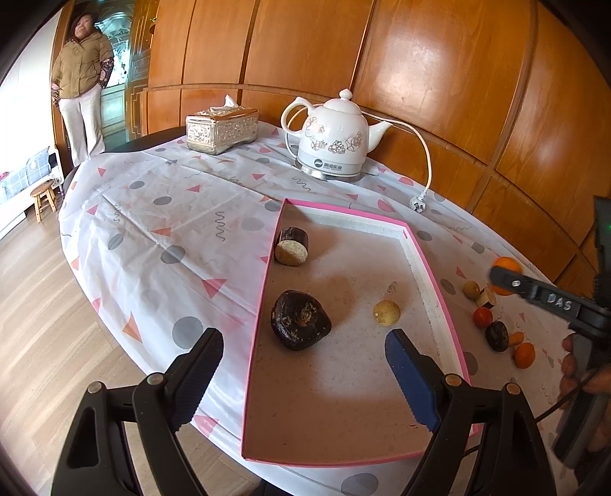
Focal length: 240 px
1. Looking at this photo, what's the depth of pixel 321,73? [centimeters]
45.7 centimeters
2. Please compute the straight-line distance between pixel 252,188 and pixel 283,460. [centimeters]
37.5 centimeters
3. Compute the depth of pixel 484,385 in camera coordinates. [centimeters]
17.9 centimeters
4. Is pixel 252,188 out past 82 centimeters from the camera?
No
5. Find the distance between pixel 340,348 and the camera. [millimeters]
193 millimeters
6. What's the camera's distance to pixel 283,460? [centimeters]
11.8 centimeters
